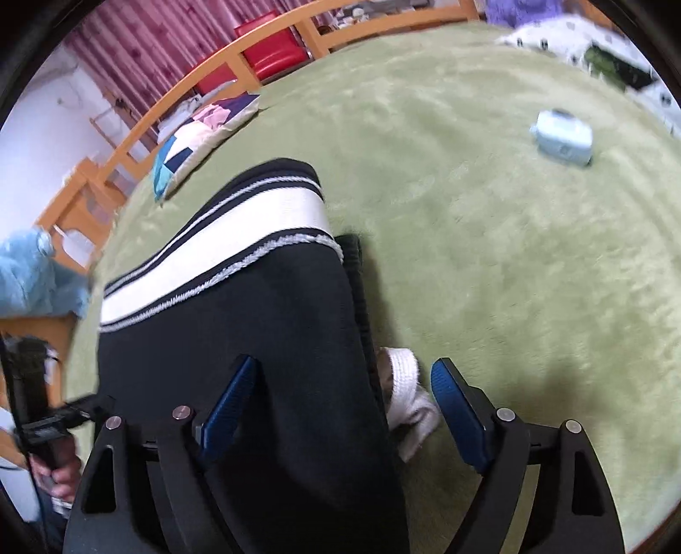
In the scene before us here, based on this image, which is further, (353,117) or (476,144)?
(353,117)

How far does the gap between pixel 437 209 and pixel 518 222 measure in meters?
0.059

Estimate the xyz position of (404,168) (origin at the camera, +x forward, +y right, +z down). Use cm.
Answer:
(20.8, 5.2, -10.6)

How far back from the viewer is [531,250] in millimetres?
129

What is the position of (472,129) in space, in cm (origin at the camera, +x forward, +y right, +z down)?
(20.2, 12.6, -16.0)

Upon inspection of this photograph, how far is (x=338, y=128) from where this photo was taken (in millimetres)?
302

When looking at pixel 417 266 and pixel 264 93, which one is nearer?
pixel 417 266

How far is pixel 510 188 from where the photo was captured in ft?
0.510

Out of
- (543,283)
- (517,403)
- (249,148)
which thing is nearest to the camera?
(517,403)

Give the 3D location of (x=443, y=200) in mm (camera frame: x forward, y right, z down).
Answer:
(174, 71, -66)

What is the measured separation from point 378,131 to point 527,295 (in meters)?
0.241

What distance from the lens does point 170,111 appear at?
4.674ft

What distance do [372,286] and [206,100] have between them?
1.930 meters

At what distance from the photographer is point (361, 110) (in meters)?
0.310

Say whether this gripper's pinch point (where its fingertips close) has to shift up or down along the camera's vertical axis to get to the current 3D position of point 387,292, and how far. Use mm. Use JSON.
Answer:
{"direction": "up", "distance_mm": 35}

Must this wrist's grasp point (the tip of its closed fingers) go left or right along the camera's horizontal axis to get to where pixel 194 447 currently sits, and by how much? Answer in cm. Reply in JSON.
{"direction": "left", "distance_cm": 4.3}

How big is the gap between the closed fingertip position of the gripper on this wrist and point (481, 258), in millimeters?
99

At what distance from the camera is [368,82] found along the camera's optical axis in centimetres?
37.7

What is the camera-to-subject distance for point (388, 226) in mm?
182

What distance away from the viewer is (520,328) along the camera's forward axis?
113 mm

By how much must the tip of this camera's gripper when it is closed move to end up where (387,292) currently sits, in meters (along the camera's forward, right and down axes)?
(0.027, 0.024, -0.035)

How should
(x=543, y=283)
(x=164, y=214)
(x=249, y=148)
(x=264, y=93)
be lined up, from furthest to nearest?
(x=264, y=93) → (x=164, y=214) → (x=249, y=148) → (x=543, y=283)

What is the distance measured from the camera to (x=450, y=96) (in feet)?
0.823

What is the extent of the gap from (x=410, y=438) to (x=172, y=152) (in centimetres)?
69.7

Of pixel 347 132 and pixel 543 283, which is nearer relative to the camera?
pixel 543 283

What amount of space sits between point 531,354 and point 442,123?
0.786ft

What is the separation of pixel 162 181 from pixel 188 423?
0.629 m
